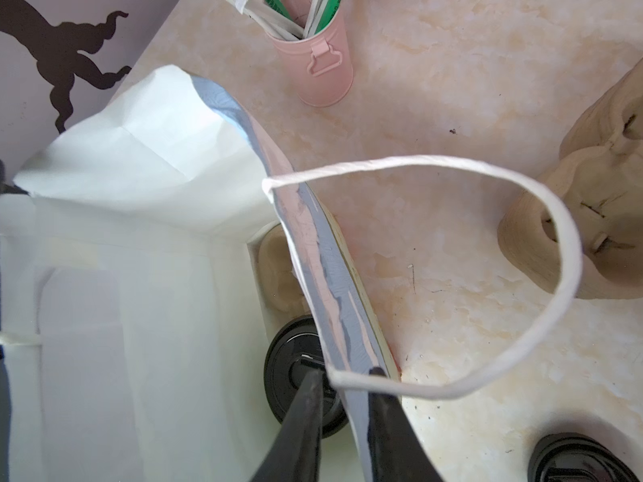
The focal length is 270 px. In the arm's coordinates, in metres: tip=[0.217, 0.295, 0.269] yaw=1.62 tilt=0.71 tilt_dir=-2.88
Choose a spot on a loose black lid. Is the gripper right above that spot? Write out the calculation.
Loose black lid: at (574, 459)
Spot straight below the gripper: (340, 382)
Offset right in the image ~ 0.188 m
Offset up in the image ~ -0.122 m
Image right, in the arm's axes = (cos(yaw), sin(yaw)) = (cos(1.62), sin(1.62)) = (-0.049, 0.999)
Image up, in the arm's axes = (-sin(yaw), cos(yaw)) = (-0.999, -0.049)
Move = offset right * image right + offset up * image up = 0.188 * (-0.049, 0.999) + (-0.122) * (-0.999, -0.049) = (0.113, 0.194) m
Goal = tip + move = (0.217, 0.295) + (0.113, 0.194) = (0.330, 0.489) m
Length of the move = sqrt(0.113**2 + 0.194**2) = 0.225 m
Lined up (within 0.02 m)? 0.225 >= 0.02, so no
